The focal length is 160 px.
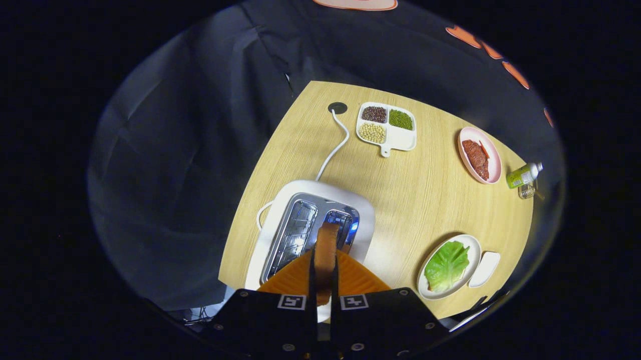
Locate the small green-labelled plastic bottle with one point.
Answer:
(524, 175)

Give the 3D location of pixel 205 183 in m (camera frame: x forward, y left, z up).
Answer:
(0.542, 0.490, 0.016)

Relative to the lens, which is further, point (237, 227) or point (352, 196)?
point (237, 227)

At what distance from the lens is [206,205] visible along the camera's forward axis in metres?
0.562

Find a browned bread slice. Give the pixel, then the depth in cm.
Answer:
[326, 250], 11.8 cm

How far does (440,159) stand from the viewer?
0.355m

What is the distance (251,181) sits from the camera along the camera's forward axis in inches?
15.61

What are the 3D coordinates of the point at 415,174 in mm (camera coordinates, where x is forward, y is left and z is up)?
(353, -216, 34)

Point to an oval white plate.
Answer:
(473,247)

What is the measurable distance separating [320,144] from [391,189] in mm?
213

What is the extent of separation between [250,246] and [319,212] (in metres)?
0.273

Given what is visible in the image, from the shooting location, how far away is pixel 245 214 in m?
0.375

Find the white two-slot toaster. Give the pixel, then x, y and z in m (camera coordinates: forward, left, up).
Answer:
(285,220), at (0.194, 0.049, -0.047)

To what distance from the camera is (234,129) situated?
621 mm

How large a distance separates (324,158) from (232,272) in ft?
1.403

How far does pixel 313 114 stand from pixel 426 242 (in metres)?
0.490

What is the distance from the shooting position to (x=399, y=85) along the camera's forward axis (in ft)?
1.548

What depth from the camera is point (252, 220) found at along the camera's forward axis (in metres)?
0.368

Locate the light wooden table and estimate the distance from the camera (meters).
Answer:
(430, 200), 0.331 meters

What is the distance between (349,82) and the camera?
594 millimetres

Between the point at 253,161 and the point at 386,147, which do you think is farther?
the point at 253,161

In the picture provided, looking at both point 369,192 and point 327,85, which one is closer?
point 369,192
